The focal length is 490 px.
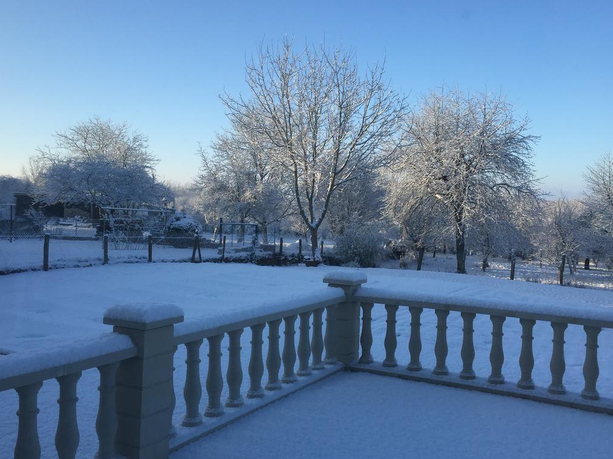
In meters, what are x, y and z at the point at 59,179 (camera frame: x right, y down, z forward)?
(-14.27, -2.93, 28.52)

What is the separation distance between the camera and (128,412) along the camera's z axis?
8.94 feet

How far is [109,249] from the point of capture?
19.6m

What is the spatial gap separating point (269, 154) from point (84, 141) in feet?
63.4

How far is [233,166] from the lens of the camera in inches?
1317

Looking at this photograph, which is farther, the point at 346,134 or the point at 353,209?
the point at 353,209

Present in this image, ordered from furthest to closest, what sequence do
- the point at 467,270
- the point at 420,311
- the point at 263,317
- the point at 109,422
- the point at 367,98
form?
the point at 467,270 > the point at 367,98 > the point at 420,311 > the point at 263,317 > the point at 109,422

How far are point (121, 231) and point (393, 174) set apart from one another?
1425 centimetres

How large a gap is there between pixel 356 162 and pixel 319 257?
4.62 meters

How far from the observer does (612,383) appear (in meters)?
5.86

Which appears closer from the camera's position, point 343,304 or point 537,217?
point 343,304

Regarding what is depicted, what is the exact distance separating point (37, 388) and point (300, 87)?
20.1m

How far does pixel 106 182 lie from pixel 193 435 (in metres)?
29.0

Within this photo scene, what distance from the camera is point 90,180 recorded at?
28864 millimetres

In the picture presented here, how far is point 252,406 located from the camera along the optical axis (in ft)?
12.1

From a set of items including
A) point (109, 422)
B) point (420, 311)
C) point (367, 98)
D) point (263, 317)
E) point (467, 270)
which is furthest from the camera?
point (467, 270)

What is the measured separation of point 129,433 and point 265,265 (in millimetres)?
16755

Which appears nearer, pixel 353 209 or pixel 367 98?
pixel 367 98

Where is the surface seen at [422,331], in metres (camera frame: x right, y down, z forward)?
(1.94, 1.71, 8.12)

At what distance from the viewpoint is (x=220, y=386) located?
137 inches

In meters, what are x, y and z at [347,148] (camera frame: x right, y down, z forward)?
(1.84, -3.66, 21.80)

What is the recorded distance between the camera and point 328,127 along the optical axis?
21530mm

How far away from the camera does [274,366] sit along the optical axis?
399 centimetres
